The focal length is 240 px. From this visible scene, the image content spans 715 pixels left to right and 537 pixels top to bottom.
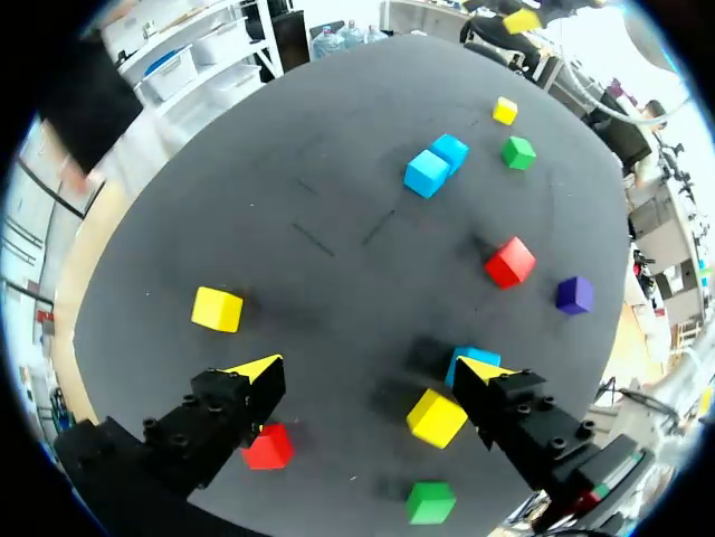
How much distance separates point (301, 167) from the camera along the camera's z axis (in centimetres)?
22.6

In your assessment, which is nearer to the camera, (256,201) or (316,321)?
(316,321)

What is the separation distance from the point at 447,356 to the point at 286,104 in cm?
37.7

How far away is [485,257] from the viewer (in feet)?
0.649

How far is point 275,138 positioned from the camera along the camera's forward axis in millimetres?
243

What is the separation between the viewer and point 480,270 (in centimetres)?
19.5

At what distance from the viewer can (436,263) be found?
19.6 cm

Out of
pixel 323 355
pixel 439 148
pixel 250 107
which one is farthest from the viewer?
pixel 250 107

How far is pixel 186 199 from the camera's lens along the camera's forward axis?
0.217 meters

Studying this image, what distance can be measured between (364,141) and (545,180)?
0.246 metres

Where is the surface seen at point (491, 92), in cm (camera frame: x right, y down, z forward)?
(23.1, -34.1, 29.9)

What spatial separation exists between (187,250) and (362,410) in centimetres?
23.3

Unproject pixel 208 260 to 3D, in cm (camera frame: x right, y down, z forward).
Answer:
(-15.8, -1.3, 19.4)

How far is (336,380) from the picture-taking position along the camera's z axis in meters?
0.167

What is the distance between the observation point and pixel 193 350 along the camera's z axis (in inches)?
6.59

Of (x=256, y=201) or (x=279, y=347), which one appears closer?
(x=279, y=347)

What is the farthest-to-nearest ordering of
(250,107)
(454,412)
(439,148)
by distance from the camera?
(250,107)
(439,148)
(454,412)

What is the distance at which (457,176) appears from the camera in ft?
0.740

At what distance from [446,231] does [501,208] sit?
77mm

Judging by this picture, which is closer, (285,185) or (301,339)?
(301,339)

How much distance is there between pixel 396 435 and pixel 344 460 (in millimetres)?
48

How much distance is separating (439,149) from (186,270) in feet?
0.933

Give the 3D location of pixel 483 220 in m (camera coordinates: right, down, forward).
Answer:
(0.114, -0.052, 0.210)
